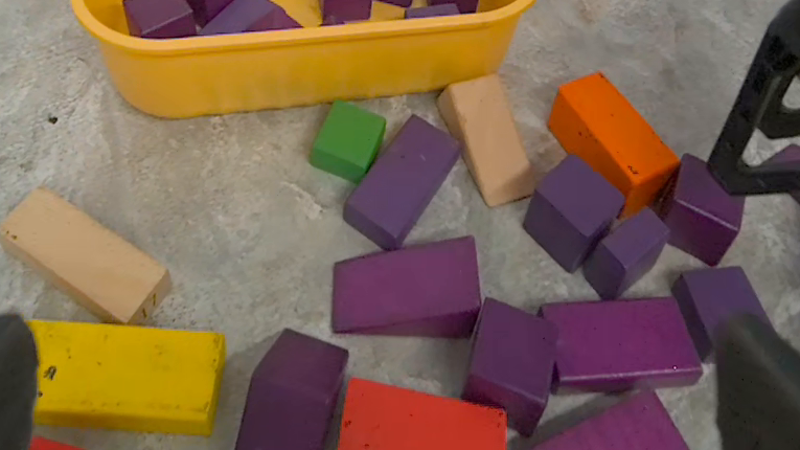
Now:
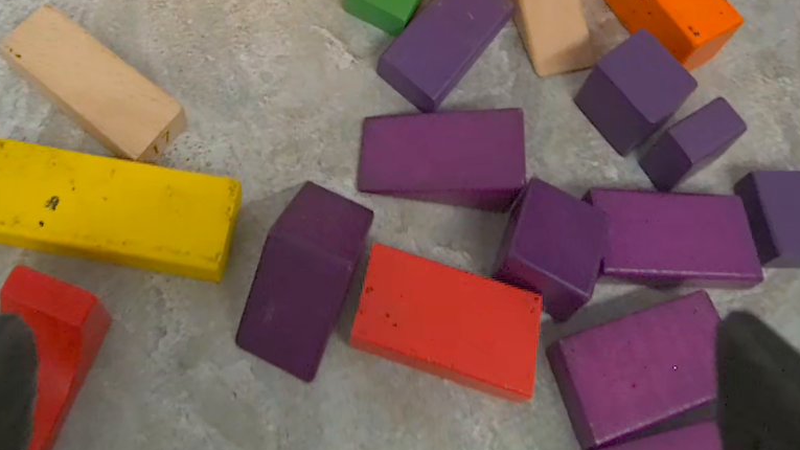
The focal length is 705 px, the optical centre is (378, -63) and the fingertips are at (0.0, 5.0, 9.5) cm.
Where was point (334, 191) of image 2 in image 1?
[310, 335]
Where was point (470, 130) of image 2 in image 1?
[429, 261]
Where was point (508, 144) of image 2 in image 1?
[464, 270]
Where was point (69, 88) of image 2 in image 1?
[62, 263]
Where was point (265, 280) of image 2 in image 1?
[250, 427]
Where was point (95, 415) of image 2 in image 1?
out of view
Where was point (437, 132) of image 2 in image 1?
[400, 267]
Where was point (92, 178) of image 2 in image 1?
[86, 345]
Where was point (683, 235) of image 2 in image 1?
[628, 339]
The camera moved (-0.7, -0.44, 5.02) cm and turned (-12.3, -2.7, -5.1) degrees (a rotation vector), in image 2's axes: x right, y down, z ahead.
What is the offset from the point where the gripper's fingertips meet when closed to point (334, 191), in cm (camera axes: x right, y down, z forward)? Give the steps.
Match in image 1: (310, 335)
Lens distortion: small, but non-square pixels can throw off triangulation
Depth by eye ≈ 26.2 cm
Right of the camera ≈ -1.7 cm
Down from the camera ≈ 8.8 cm
From the fingertips = (right, down, depth) - fingertips = (-1.7, 8.8, 26.2) - (0.0, 5.0, 9.5) = (-1.7, 3.8, 16.7) cm
If I closed now, would that point be between the fingertips? no
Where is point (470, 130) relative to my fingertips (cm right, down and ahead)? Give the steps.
Match in image 1: (429, 261)
Lens distortion: small, but non-square pixels can throw off triangulation
Depth by eye ≈ 26.6 cm
Right of the camera ≈ 3.4 cm
Down from the camera ≈ 6.8 cm
From the fingertips = (right, down, depth) - fingertips = (3.4, 6.8, 26.6) - (0.0, 5.0, 9.5) = (3.4, 1.8, 17.1) cm
If I closed now, would that point be between the fingertips? no
